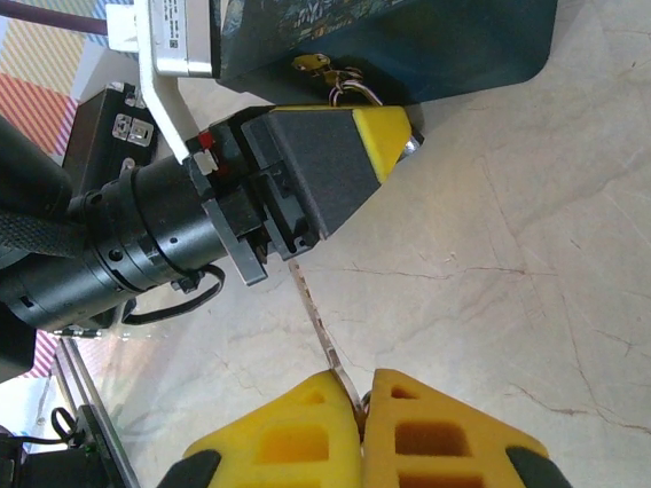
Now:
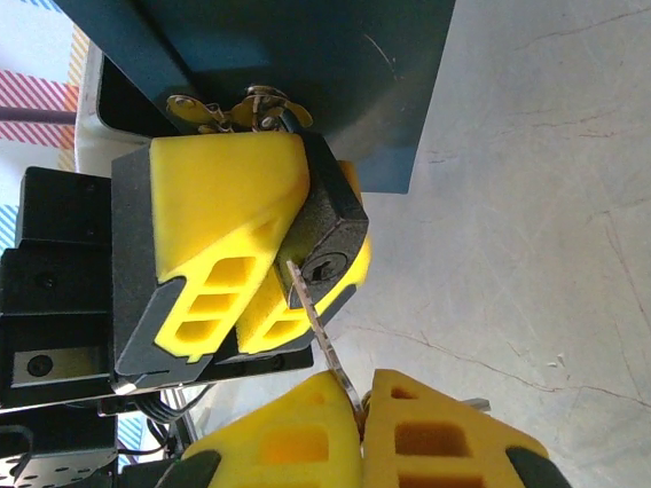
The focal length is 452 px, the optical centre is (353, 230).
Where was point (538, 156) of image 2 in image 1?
[441, 125]
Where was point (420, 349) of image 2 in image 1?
[351, 276]
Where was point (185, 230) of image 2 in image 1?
moved
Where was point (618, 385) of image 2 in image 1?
[487, 262]
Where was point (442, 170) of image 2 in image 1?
hidden
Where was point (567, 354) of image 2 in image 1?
[457, 250]
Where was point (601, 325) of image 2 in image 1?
[478, 227]
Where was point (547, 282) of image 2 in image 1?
[445, 206]
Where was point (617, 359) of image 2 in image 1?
[487, 245]
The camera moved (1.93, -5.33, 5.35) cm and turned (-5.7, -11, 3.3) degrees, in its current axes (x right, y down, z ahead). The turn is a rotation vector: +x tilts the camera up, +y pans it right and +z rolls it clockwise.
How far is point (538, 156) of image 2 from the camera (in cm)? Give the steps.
Match in image 1: (441, 125)
Lens distortion: small
Without the rotation = (441, 125) rotated by (5.7, 11, -3.3) degrees = (532, 60)
Parallax in y = 60 − 156 = -96 px
Pixels from centre = 60 − 230 = -170 px
Depth = (focal length × move down − pixels from centre × move ahead) ÷ parallax = (452 × (-5.33) − (-170) × 5.35) ÷ (-96) = (-2409.16 − (-909.5)) ÷ (-96) = -1499.66 ÷ (-96) = 15.6 cm
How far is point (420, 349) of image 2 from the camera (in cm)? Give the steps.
Match in image 1: (351, 276)
Lens distortion: small
Without the rotation = (351, 276) rotated by (5.7, 11, -3.3) degrees = (440, 229)
Parallax in y = 229 − 349 = -120 px
Pixels from centre = 229 − 230 = -1 px
Depth = (focal length × move down − pixels from centre × move ahead) ÷ parallax = (452 × (-5.33) − (-1) × 5.35) ÷ (-120) = (-2409.16 − (-5.35)) ÷ (-120) = -2403.81 ÷ (-120) = 20.0 cm
